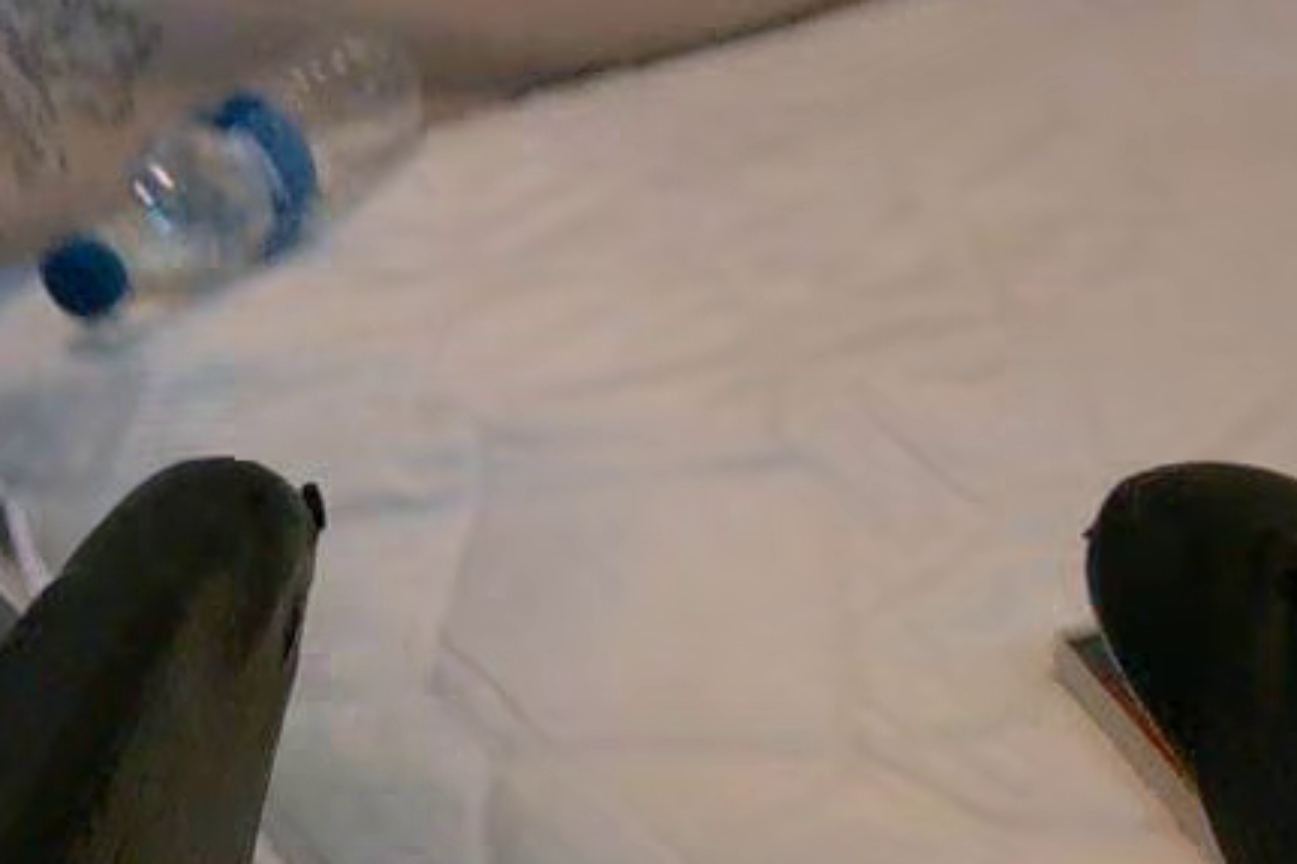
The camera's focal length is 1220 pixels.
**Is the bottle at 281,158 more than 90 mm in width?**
No

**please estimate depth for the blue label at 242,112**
491 mm

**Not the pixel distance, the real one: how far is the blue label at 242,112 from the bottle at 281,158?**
23 mm

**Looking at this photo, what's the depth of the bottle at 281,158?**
496 mm

